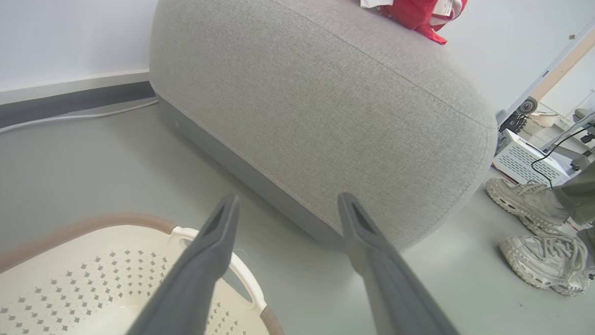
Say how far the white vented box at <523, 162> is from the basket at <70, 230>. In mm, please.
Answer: 1689mm.
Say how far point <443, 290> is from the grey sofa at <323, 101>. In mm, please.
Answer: 510mm.
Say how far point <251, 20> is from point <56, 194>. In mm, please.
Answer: 405mm.
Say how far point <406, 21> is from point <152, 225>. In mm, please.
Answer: 464mm.
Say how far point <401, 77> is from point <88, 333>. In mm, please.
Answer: 475mm.
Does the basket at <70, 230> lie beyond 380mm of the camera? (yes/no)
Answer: No.
